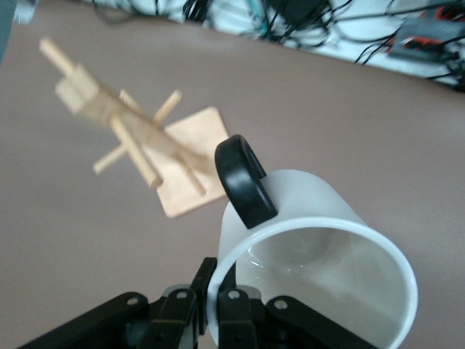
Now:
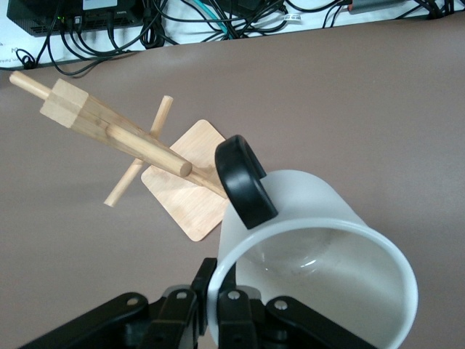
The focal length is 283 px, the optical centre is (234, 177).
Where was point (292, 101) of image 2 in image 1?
[300, 121]
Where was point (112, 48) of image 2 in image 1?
[154, 9]
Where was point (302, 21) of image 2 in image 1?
[339, 47]
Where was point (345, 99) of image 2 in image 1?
[349, 137]
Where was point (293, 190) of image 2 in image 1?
moved
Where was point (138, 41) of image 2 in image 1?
[180, 10]
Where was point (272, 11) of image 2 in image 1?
[316, 27]
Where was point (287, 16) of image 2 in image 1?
[327, 37]
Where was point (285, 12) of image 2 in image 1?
[328, 33]
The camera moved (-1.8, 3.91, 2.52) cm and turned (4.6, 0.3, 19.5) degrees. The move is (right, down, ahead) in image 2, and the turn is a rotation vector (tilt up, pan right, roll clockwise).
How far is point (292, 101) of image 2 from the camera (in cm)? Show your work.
Same point in image 1: (300, 121)
Lens distortion: small
With the camera's turn undone = (300, 121) rotated by (-4.6, -0.3, -19.5) degrees = (279, 126)
Disparity in y = 126 - 101 = 25 px
Pixels from centre = 126 - 177 = -51 px
Depth = (focal length * move down - pixels from centre * move ahead) / disparity = (283 * 3.91 - (-51) * 2.52) / 25 = (1106.53 - (-128.52)) / 25 = 1235.05 / 25 = 49.4 cm
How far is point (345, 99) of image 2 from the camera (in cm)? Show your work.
Same point in image 1: (349, 137)
Lens distortion: small
With the camera's turn undone = (349, 137) rotated by (-4.6, -0.3, -19.5) degrees = (330, 124)
Disparity in y = 124 - 99 = 25 px
Pixels from centre = 124 - 177 = -53 px
Depth = (focal length * move down - pixels from centre * move ahead) / disparity = (283 * 3.91 - (-53) * 2.52) / 25 = (1106.53 - (-133.56)) / 25 = 1240.09 / 25 = 49.6 cm
